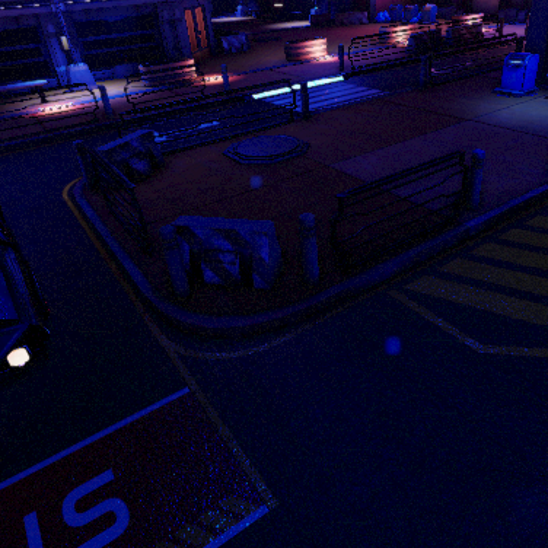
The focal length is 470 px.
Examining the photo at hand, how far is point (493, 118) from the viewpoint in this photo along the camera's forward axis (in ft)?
40.5

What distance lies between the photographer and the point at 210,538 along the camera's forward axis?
4135 millimetres

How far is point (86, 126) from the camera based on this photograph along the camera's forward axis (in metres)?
15.4

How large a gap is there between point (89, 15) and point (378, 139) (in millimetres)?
16099

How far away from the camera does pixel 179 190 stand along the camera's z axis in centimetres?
1014

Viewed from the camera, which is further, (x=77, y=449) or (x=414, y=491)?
(x=77, y=449)

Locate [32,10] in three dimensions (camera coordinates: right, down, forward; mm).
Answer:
(-9560, -10571, 19112)

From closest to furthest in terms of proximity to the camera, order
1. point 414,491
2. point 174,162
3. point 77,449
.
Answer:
point 414,491 < point 77,449 < point 174,162

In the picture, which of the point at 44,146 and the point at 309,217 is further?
the point at 44,146

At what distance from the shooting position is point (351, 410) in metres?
5.03

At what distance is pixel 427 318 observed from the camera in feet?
20.0

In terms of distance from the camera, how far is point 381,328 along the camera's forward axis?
6047 millimetres

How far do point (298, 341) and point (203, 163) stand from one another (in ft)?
22.1

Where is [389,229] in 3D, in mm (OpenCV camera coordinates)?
(2002, -771, 7795)

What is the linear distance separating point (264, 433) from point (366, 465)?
109 centimetres

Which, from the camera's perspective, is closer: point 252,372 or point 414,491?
point 414,491

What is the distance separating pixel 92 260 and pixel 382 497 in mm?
6265

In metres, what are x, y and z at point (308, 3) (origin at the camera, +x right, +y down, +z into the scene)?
(3.14, -24.07, 40.19)

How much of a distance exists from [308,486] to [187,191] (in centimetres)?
709

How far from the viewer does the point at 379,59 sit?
70.7 ft

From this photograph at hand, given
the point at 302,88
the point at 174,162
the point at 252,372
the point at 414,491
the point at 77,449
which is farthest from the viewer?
the point at 302,88

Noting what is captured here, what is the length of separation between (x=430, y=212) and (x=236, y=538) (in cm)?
545

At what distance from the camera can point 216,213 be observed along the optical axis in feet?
29.5
